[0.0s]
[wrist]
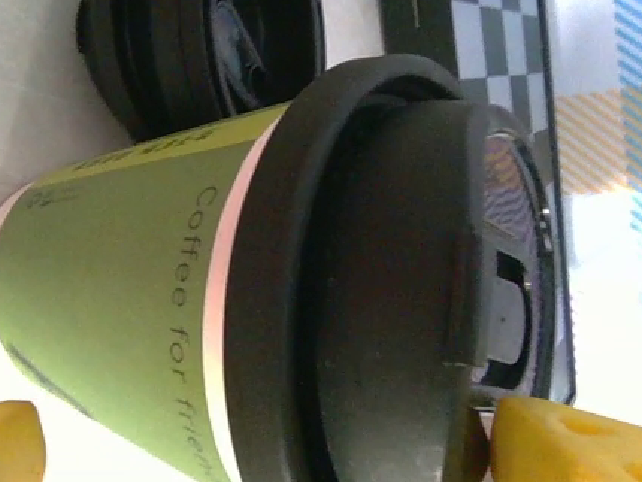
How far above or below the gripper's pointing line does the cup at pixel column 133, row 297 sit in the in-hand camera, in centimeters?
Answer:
Aligning the fingers with the cup at pixel column 133, row 297, as seen in the wrist camera, takes a vertical move of 2.0 cm up.
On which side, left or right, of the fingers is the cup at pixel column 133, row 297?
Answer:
Compared with the jaws, the cup at pixel column 133, row 297 is off to the left.
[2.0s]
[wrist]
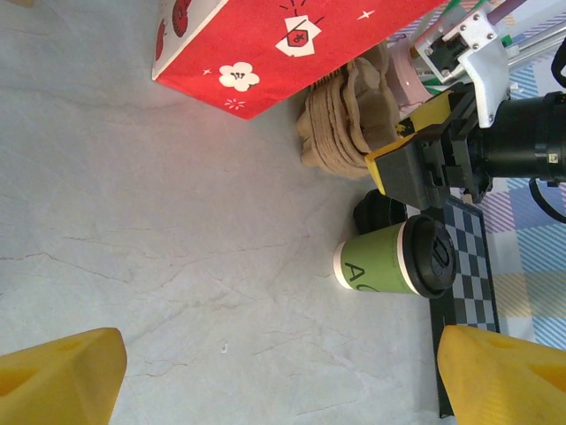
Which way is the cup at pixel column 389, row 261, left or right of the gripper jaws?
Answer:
In the photo, the cup at pixel column 389, row 261 is found to the right of the gripper.
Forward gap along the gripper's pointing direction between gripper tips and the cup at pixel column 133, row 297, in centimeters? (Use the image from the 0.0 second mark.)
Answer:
Only counting the approach direction, the cup at pixel column 133, row 297 is forward of the fingertip plane by 0.9 cm.
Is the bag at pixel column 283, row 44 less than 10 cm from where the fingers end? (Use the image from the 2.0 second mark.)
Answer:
No
